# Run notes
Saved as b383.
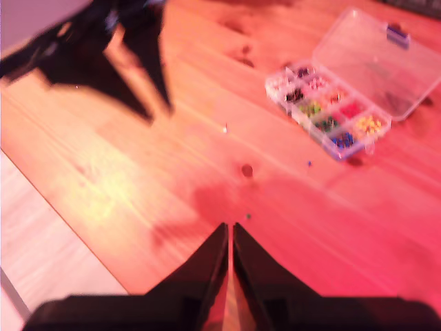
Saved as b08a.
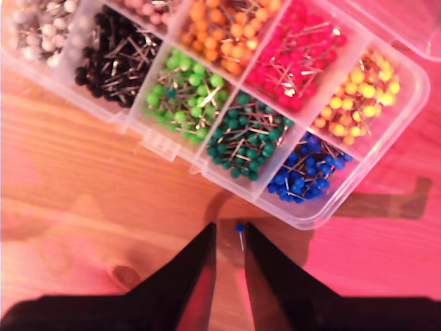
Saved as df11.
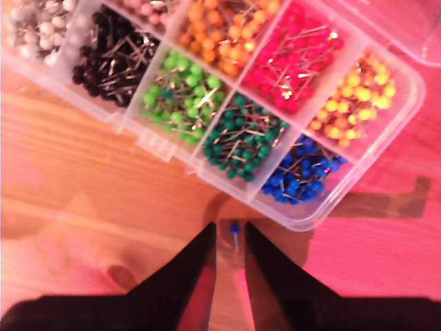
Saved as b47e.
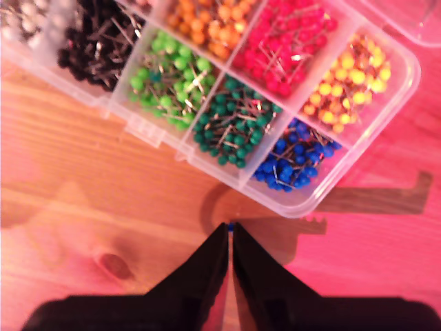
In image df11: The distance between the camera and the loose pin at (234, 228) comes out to 5 inches.
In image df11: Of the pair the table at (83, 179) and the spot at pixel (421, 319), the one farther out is the table at (83, 179).
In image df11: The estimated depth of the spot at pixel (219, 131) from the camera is 4 inches.
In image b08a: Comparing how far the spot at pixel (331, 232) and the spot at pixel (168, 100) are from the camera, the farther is the spot at pixel (331, 232).
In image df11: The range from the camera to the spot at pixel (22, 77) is 5 inches.
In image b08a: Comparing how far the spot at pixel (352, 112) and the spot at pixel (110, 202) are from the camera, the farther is the spot at pixel (110, 202).
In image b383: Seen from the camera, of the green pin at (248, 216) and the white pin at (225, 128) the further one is the white pin.
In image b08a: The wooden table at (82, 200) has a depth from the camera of 5 inches.
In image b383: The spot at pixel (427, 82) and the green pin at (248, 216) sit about 9 inches from each other.
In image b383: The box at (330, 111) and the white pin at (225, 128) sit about 4 inches from each other.
